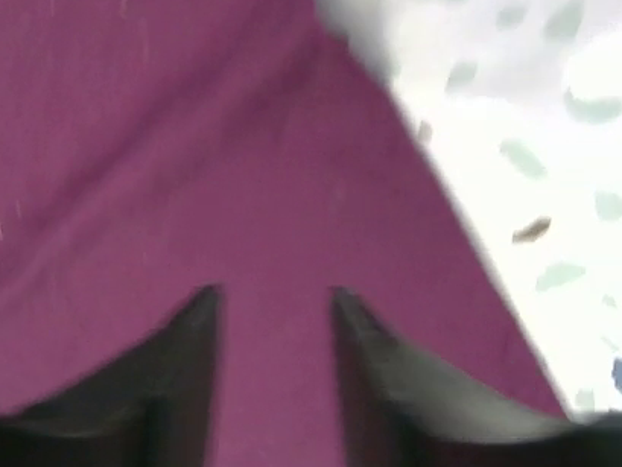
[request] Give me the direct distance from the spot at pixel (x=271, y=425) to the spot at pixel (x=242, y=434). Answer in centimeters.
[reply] Approx. 2.1 centimeters.
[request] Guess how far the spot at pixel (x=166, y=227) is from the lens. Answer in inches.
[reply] Approx. 10.3 inches.
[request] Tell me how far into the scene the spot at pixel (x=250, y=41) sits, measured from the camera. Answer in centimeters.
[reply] Approx. 20.7 centimeters.
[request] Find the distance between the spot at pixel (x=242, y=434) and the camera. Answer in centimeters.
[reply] Approx. 32.3 centimeters.
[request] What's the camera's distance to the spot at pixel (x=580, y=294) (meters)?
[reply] Approx. 0.227 meters.
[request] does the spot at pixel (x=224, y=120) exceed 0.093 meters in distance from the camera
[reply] Yes.
